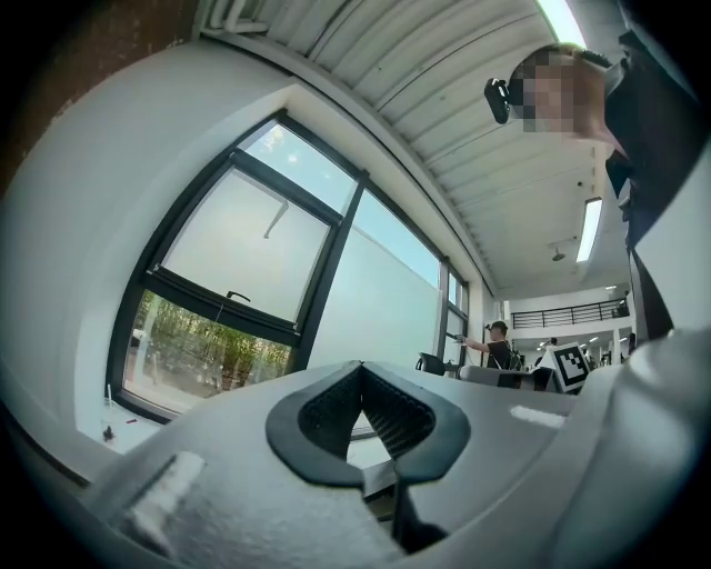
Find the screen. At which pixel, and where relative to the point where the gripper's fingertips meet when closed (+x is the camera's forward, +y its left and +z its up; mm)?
(240, 250), offset (666, 628, 199)

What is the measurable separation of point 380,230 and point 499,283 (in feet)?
10.506

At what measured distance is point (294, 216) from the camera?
1004 millimetres

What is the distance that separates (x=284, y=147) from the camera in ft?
3.420

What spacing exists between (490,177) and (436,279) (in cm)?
137.7

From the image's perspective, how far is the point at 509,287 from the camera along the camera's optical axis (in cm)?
290.0

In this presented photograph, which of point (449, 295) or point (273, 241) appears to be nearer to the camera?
point (273, 241)

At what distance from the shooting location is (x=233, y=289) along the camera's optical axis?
73.0 cm

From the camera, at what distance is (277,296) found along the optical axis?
0.867m

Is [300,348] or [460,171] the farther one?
[460,171]

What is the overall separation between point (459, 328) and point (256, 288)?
103.29 inches

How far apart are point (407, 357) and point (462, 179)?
1.891 m

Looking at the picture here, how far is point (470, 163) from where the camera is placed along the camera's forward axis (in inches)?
49.51

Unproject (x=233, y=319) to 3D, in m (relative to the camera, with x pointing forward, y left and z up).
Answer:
(0.662, 0.574, -0.193)

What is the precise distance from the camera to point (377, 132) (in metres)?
1.115

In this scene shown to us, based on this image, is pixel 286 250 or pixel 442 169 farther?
pixel 442 169

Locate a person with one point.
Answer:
[496,340]

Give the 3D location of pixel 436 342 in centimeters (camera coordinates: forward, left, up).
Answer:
(179.1, -92.1, -76.4)

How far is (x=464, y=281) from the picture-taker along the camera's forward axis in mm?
2682
